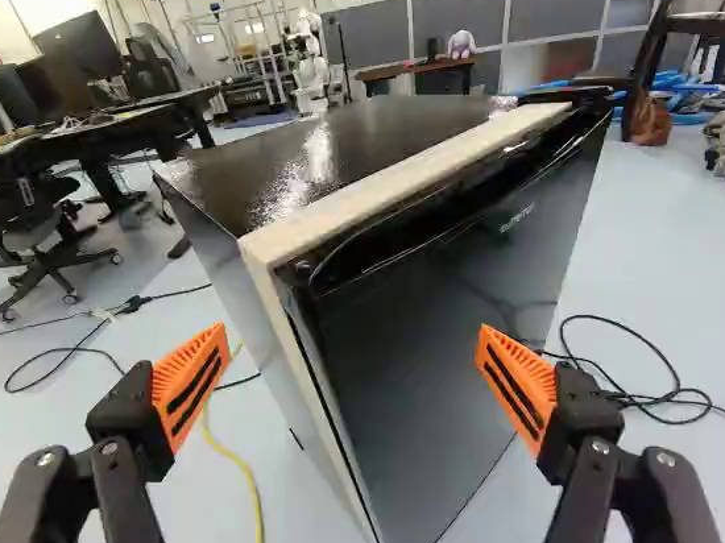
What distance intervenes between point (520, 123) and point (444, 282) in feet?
0.720

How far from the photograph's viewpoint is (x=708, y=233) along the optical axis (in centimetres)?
141.9

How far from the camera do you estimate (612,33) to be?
288.0 centimetres

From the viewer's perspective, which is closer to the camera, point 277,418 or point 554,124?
point 554,124

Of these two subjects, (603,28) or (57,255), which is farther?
(603,28)

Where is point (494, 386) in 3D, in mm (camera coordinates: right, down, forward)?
(69, 60, 164)

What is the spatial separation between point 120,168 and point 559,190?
473.3 cm

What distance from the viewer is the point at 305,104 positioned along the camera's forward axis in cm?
277.4

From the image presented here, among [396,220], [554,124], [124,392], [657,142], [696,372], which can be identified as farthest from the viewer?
[657,142]

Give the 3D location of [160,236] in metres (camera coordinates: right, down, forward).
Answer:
(-1.416, -0.242, 2.150)

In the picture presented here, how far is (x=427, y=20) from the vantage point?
112.84 inches

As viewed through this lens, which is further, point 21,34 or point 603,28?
point 21,34

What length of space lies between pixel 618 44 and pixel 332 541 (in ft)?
14.233

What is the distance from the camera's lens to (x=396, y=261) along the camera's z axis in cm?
22.1

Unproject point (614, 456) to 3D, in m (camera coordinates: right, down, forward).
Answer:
(0.084, 0.062, 0.105)

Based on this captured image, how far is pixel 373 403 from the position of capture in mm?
283

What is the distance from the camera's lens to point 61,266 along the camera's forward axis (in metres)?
1.792

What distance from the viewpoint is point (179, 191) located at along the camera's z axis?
1.082 ft

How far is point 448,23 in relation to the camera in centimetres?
287.5

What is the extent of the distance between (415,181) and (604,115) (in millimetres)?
306

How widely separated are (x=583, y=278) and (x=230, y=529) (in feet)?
4.826

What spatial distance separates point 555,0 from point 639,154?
1.722 m

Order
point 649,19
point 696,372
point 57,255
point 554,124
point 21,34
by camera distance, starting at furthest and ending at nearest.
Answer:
1. point 21,34
2. point 649,19
3. point 57,255
4. point 696,372
5. point 554,124
